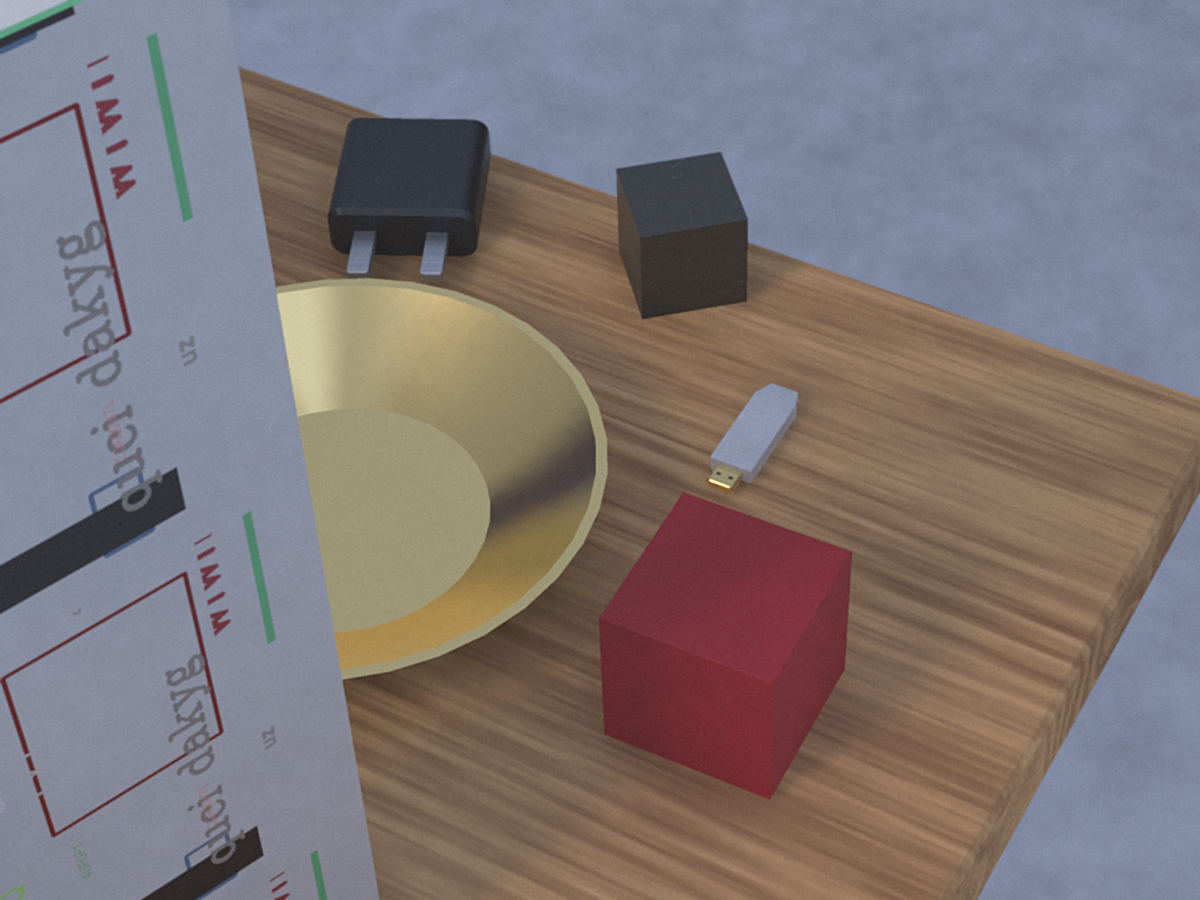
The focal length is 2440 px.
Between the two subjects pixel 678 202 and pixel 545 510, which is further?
pixel 678 202

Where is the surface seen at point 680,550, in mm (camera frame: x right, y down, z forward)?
(20, 25, 597)

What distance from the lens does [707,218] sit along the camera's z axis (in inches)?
27.75

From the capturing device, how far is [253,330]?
1.379 feet

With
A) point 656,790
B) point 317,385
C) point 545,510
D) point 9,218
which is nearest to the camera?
point 9,218

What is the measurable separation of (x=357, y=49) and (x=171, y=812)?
1754mm

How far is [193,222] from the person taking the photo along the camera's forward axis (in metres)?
0.397

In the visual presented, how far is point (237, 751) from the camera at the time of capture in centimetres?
48.5

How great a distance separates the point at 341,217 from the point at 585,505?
147 mm

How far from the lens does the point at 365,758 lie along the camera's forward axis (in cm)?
61.3

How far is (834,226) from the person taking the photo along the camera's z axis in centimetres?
199.0

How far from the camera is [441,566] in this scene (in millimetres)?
652

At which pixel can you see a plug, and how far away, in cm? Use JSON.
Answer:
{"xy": [752, 437], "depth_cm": 68.0}

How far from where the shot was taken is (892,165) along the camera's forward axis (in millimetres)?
2042

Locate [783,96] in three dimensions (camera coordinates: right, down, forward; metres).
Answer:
(0.159, -0.305, 2.112)

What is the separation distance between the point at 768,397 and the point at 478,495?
88 mm

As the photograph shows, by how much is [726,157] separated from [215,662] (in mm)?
1627

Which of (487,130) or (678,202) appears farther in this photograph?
(487,130)
